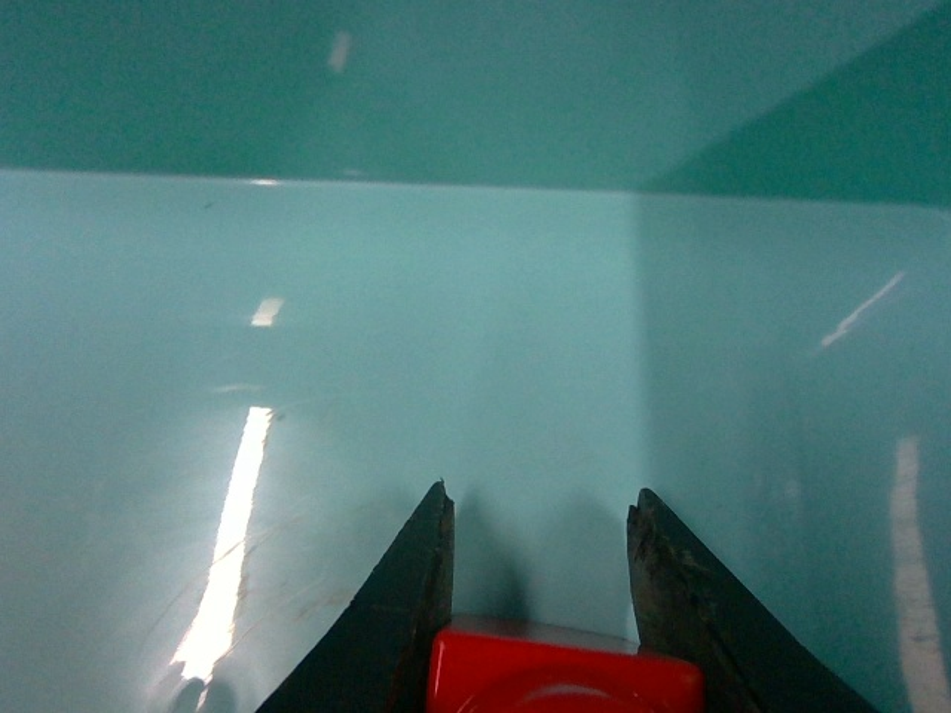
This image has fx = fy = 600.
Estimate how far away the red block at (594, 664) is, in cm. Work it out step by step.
True size: about 3.1 cm
Edges: (431, 664), (691, 664)
Size in pixels = 691 - 431 = 260 px
Distance from the camera = focal length * true size / size in pixels = 600 * 3.1 / 260 = 7.2 cm
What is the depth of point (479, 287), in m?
0.128
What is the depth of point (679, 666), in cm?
6.9
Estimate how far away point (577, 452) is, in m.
0.116
